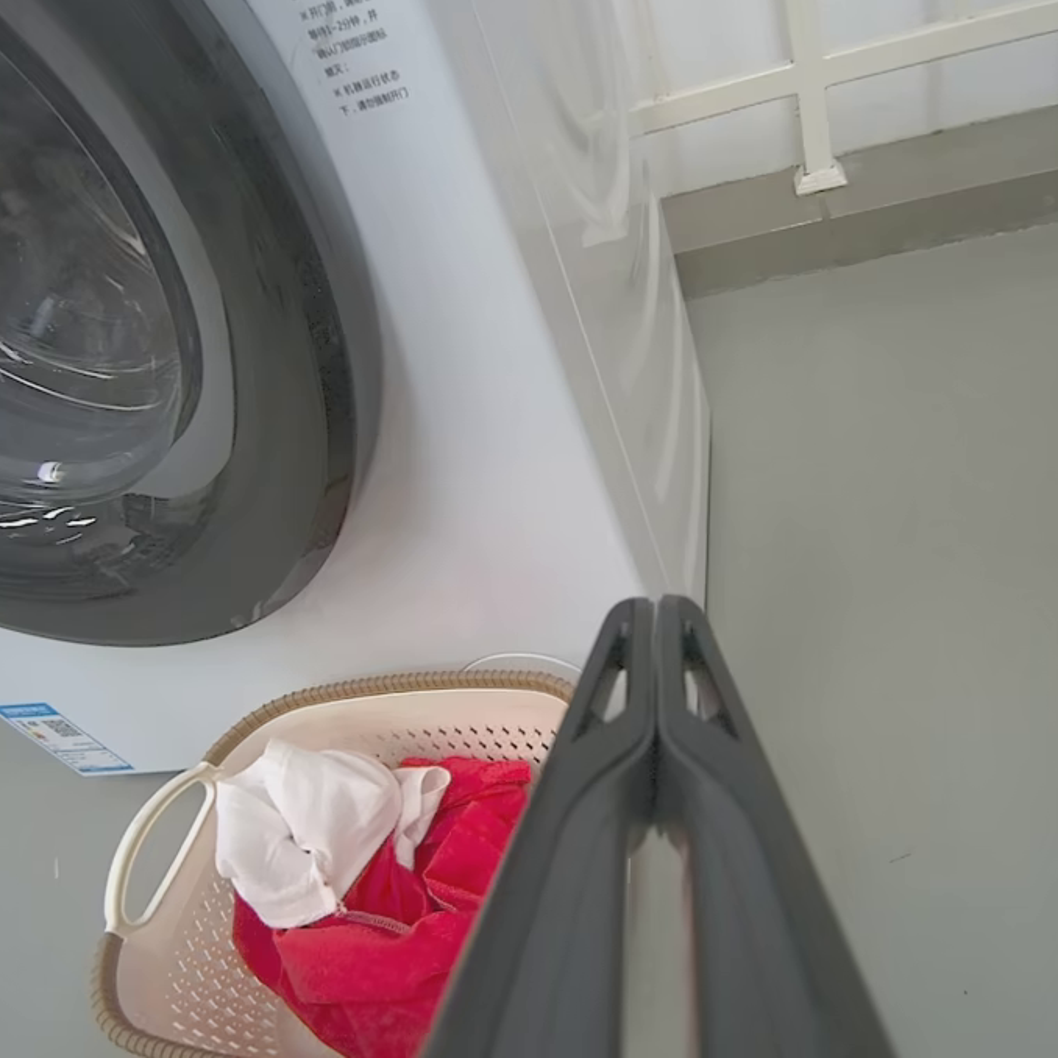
Input: need width of the white garment seen at [314, 805]
Output: About 121 mm across.
Input: Distance of the white railing seen at [974, 30] relative to the white garment seen at [314, 805]?
Output: Estimated: 1216 mm.
